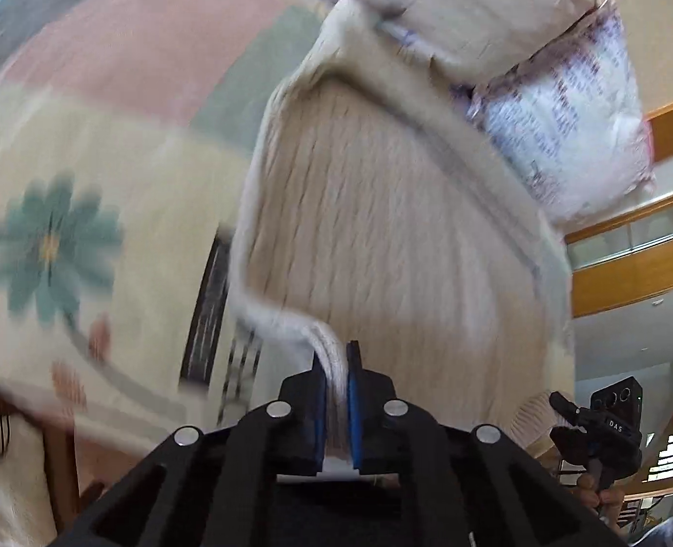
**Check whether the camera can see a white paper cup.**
No.

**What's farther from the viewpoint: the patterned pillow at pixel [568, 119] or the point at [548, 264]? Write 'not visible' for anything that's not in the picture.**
The point at [548, 264].

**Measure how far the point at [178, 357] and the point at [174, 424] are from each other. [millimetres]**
28 millimeters.

